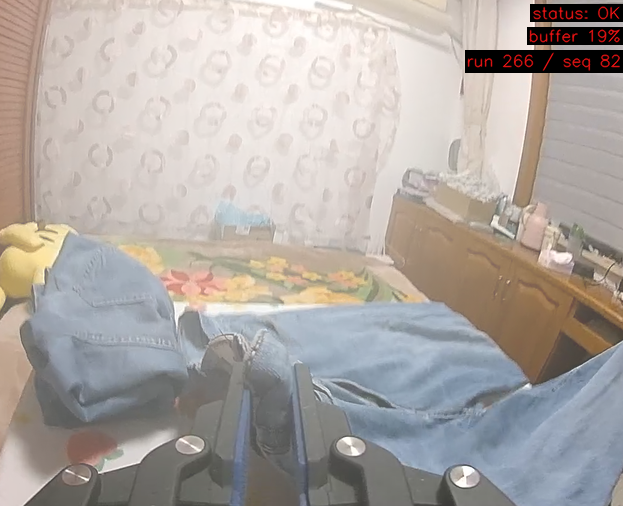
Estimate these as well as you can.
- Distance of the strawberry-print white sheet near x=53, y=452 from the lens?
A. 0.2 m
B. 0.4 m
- A
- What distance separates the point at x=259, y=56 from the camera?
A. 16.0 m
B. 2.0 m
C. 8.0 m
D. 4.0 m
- B
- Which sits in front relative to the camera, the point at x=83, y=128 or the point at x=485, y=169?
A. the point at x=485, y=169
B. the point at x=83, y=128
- B
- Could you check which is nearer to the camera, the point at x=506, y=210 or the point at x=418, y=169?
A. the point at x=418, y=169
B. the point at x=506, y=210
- B
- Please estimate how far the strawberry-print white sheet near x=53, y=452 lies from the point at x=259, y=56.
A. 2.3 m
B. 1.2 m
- A
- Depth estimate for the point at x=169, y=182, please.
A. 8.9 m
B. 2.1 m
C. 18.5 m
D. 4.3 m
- B
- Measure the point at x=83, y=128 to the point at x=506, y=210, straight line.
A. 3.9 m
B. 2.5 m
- B
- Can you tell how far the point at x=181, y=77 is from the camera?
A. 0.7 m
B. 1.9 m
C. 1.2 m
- B
